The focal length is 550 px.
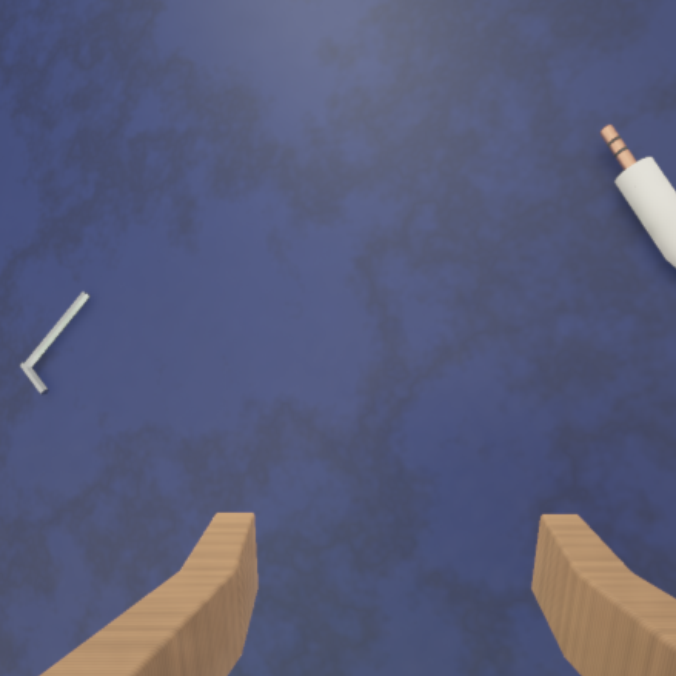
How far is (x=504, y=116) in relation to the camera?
0.163 metres

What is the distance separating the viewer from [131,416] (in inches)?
7.51

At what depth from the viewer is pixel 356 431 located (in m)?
0.164

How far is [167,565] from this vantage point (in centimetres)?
17.8

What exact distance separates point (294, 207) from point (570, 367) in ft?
0.322

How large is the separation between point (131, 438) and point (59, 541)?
1.87 inches

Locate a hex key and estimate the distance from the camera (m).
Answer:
(50, 341), 0.204 m

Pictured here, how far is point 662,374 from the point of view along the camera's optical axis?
0.140m

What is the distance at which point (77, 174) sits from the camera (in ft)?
0.698

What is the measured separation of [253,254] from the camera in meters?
0.184

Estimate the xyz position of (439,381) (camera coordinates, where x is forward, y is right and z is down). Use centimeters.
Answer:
(15.8, 3.0, 1.3)

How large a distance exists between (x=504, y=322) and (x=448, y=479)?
4.7 centimetres

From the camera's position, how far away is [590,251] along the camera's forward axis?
0.492 ft

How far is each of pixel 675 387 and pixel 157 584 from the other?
0.168 metres

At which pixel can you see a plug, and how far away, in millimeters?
[659, 208], 137 millimeters

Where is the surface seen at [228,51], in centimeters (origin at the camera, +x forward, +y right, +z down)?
(19.8, -3.8, -9.9)
